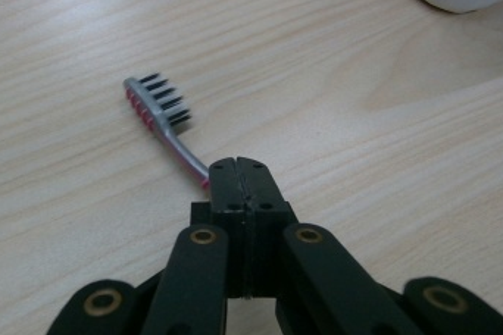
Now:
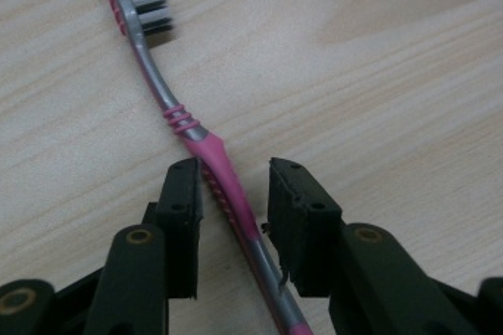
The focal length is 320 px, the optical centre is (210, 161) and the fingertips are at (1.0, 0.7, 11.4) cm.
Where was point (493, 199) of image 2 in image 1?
out of view
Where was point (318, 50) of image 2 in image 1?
[365, 115]
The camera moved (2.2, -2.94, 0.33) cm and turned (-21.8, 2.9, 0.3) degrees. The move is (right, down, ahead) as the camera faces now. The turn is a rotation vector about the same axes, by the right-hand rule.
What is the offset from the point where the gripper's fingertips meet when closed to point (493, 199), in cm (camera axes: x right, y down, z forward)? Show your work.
In image 1: out of view, so can't triangulate
Depth by eye ≈ 12.5 cm
Right of the camera = (x - centre x) · depth / focal length = (493 - 210) · 12.5 / 320 = 11.1 cm
Down from the camera = (y - centre y) · depth / focal length = (199 - 161) · 12.5 / 320 = 1.5 cm
From the fingertips = (right, down, depth) - fingertips = (11.1, 1.5, 12.5) - (1.0, 0.7, 11.4) = (10.1, 0.8, 1.1) cm
Is that point where the fingertips would close? no
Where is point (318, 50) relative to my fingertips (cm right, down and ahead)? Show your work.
In image 1: (365, 115)
Lens distortion: small
With the camera's turn undone = (365, 115) rotated by (21.8, -2.9, -0.3) degrees = (365, -21)
Disparity in y = -21 - 50 = -71 px
Pixels from centre = -21 - 161 = -182 px
Depth = (focal length · move down - pixels from centre · move ahead) / disparity = (320 · (-2.94) - (-182) · 0.33) / (-71) = (-940.8 - (-60.06)) / (-71) = -880.74 / (-71) = 12.4 cm
Right of the camera = (x - centre x) · depth / focal length = (318 - 210) · 12.4 / 320 = 4.2 cm
Down from the camera = (y - centre y) · depth / focal length = (50 - 161) · 12.4 / 320 = -4.3 cm
From the fingertips = (right, down, depth) - fingertips = (4.2, -4.3, 12.4) - (1.0, 0.7, 11.4) = (3.2, -5.0, 1.0) cm
Is that point where the fingertips would close? no
